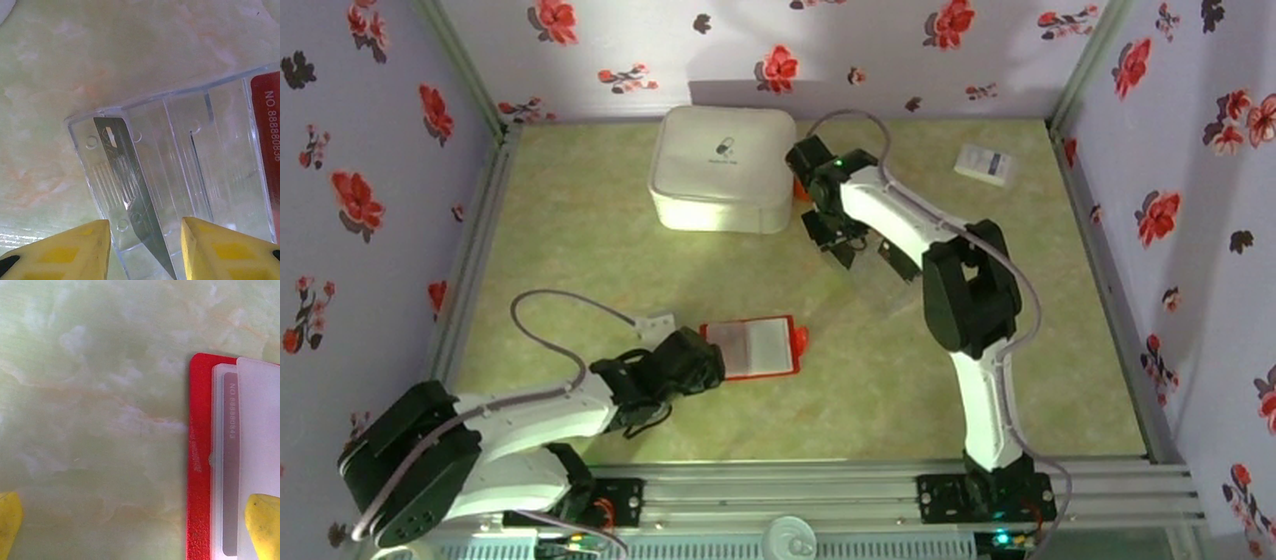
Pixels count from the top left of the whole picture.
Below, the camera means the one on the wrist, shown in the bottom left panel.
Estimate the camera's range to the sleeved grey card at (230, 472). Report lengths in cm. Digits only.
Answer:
11.6
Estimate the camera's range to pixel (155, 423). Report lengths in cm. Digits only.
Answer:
11.2
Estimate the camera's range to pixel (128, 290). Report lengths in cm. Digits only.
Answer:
11.8
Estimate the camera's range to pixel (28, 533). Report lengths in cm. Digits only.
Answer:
9.2
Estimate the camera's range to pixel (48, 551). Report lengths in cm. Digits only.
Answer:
9.4
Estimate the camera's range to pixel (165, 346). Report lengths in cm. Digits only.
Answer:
11.9
